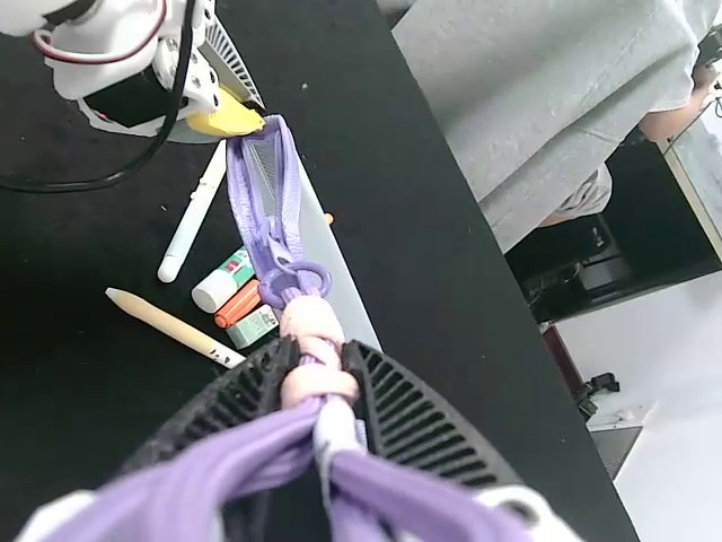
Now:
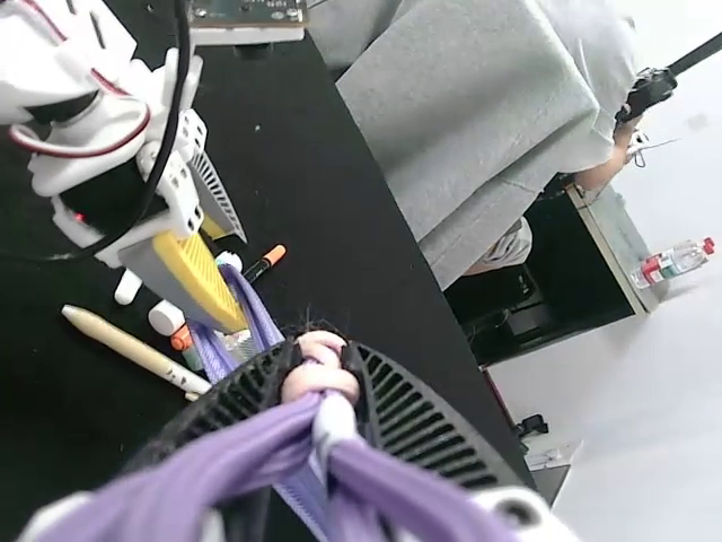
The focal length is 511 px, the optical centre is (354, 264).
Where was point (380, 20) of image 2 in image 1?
out of view
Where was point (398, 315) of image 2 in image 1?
[455, 283]
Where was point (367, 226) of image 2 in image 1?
[423, 187]
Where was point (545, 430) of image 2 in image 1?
[616, 389]
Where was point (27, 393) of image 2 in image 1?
[73, 375]
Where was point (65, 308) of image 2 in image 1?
[109, 290]
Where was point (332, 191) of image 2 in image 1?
[385, 151]
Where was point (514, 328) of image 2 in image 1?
[586, 282]
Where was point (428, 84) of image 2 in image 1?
[494, 24]
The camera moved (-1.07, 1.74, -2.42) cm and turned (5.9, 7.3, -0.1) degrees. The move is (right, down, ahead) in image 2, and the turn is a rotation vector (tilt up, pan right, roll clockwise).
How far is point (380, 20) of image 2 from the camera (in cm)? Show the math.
In image 1: out of view, so can't triangulate
Depth by eye ≈ 68.1 cm
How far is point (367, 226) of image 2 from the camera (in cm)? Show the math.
In image 1: (423, 187)
Lens distortion: small
With the camera's turn undone = (423, 187) rotated by (-5.9, -7.3, 0.1) degrees = (357, 241)
Shift in y = 241 − 226 = 15 px
Pixels from centre = 241 − 264 = -23 px
Depth = (focal length × move down − pixels from centre × move ahead) / shift = (511 × 1.74 − (-23) × (-2.42)) / 15 = (889.14 − 55.66) / 15 = 833.48 / 15 = 55.6 cm
